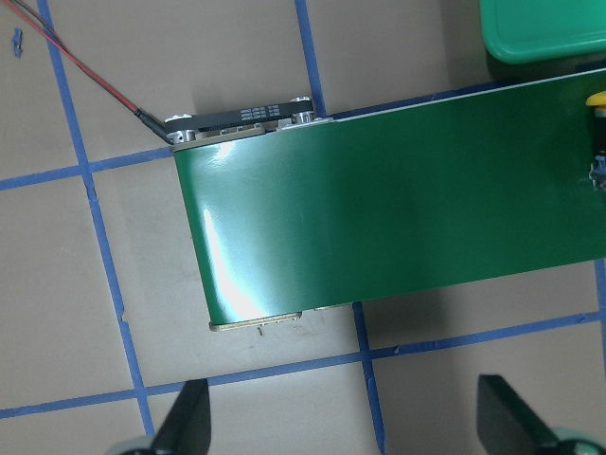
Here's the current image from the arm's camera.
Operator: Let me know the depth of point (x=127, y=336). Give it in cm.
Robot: ~45.5 cm.
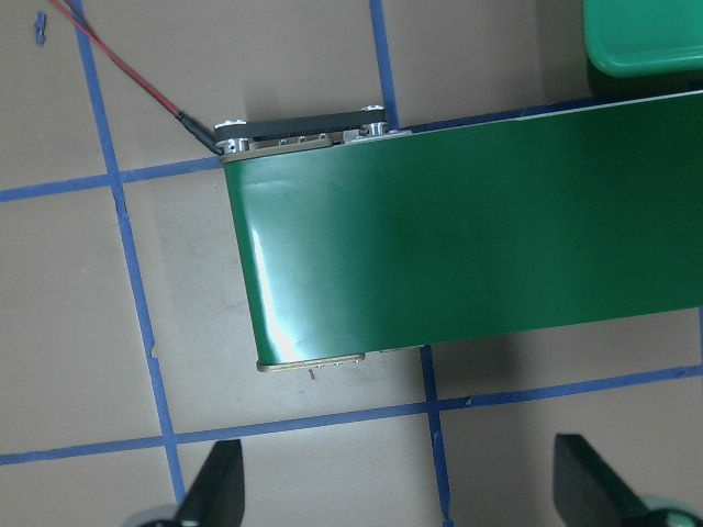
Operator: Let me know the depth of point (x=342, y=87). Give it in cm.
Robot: ~41.4 cm.
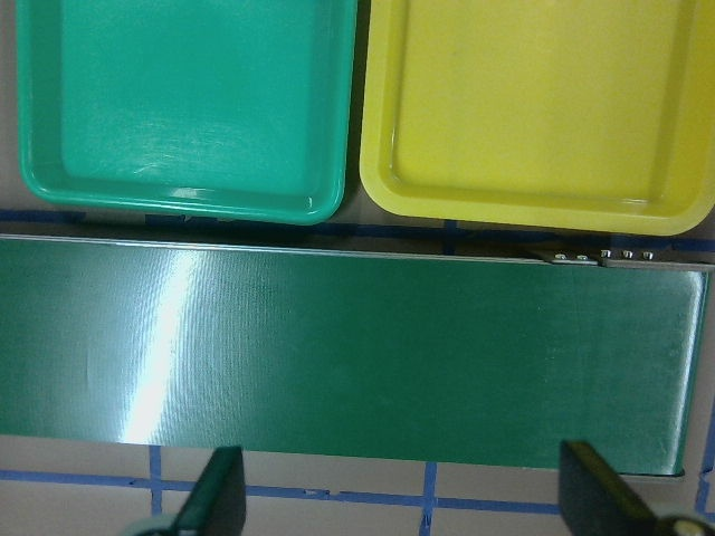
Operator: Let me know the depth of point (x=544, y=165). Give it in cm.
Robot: ~40.5 cm.
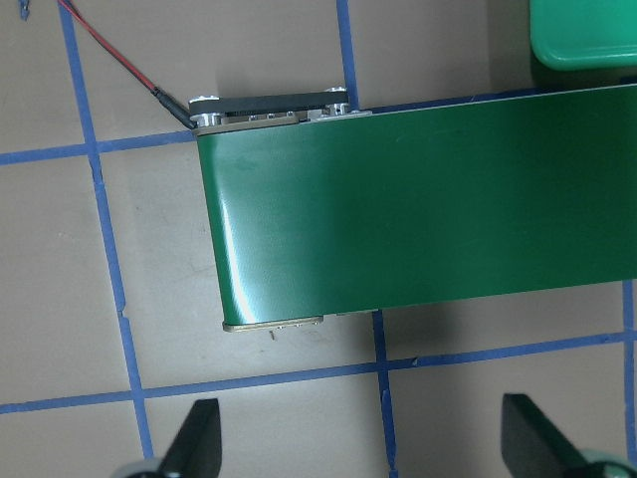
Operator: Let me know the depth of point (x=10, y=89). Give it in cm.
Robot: ~40.7 cm.
